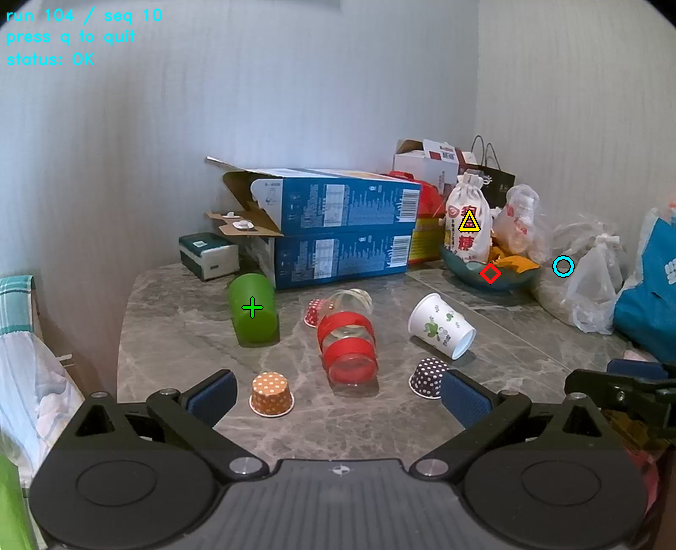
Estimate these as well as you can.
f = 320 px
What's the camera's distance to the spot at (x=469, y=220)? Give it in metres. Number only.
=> 0.581
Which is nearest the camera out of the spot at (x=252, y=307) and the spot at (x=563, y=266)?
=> spot at (x=252, y=307)
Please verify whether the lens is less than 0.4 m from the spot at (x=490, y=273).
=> No
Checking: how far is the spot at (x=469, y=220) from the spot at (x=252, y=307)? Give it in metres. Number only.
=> 0.450
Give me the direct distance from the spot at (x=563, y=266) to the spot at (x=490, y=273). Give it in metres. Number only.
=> 0.207
